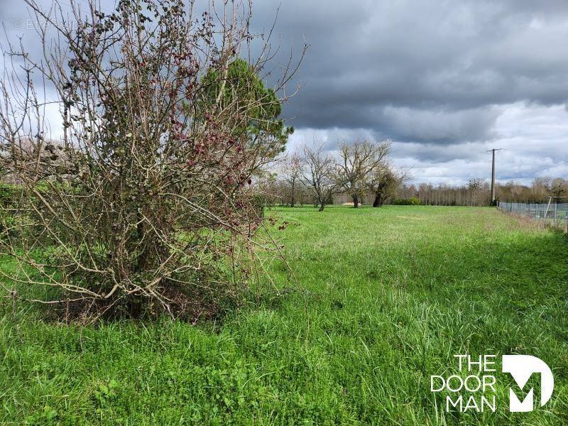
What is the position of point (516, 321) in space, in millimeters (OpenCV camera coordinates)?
(2499, 1171, 3373)

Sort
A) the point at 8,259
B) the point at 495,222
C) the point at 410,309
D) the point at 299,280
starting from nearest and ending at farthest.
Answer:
the point at 410,309
the point at 299,280
the point at 8,259
the point at 495,222

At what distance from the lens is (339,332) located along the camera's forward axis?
321cm

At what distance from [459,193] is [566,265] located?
67.5 m

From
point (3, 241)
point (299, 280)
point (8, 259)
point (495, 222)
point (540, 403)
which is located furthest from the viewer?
point (495, 222)

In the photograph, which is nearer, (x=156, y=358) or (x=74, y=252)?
(x=156, y=358)

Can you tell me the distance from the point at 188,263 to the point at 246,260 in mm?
626

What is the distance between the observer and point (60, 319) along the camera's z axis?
3.21m

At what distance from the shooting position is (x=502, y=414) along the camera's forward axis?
6.79 feet

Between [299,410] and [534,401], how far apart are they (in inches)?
64.0

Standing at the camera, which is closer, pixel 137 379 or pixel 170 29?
pixel 137 379

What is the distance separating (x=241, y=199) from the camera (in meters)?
3.39

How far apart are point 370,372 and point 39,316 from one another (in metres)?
3.34

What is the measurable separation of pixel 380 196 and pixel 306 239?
36.4 m

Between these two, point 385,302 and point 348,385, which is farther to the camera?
point 385,302

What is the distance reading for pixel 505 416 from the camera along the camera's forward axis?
2.06 metres

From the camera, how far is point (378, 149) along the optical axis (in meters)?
37.3

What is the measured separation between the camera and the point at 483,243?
26.6ft

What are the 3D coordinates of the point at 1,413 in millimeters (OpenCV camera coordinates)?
(-1801, 1277, 1998)

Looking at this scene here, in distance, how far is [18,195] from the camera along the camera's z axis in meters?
3.20

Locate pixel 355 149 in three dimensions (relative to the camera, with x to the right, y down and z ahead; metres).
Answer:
(8.40, -7.48, 36.94)

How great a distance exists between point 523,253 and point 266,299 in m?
6.01

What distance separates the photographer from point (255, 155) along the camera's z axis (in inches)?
135
